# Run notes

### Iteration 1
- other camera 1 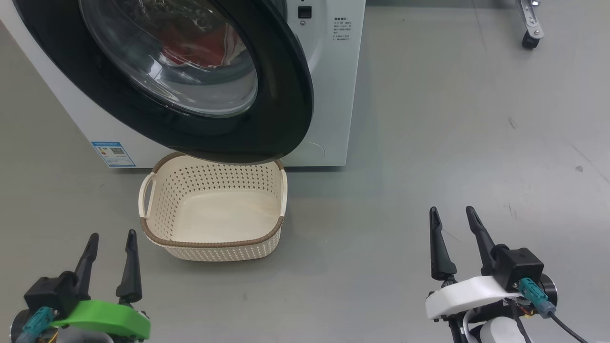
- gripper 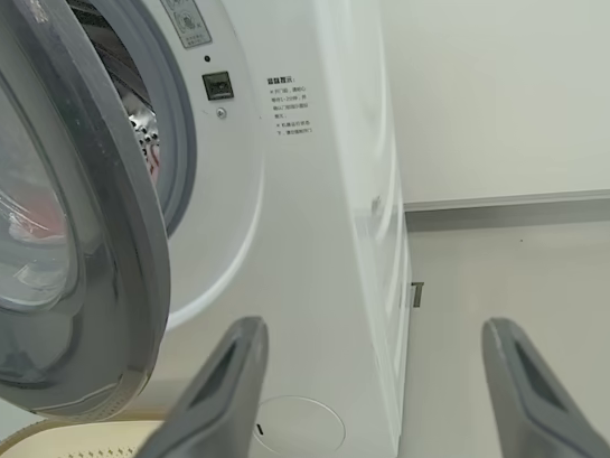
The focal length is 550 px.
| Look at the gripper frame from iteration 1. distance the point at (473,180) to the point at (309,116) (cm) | 67 |

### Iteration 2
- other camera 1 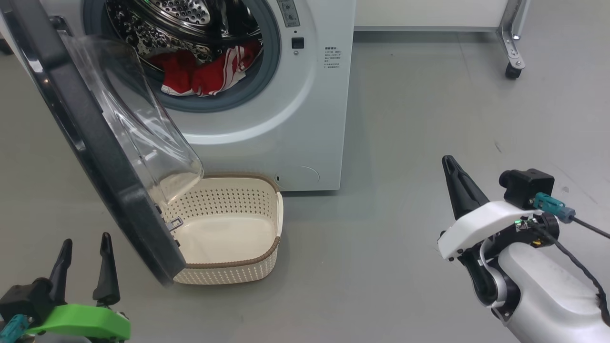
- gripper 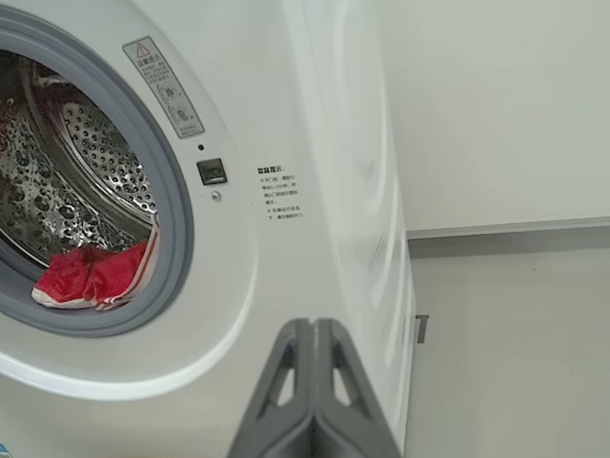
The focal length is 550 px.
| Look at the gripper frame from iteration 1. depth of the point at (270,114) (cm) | 42 |
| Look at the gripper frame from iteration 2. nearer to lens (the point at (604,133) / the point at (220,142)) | point at (220,142) |
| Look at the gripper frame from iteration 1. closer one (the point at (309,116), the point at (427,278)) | point at (309,116) |
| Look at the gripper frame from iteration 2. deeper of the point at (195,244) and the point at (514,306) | point at (514,306) |
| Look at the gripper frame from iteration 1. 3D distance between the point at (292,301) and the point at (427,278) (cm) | 49 |
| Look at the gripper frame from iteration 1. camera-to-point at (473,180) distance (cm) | 101 |
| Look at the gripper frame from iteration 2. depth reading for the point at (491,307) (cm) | 90 |
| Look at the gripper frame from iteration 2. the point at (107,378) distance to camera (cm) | 57 |
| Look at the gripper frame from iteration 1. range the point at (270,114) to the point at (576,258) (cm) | 69 |
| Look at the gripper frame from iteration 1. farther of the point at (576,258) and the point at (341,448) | point at (576,258) |
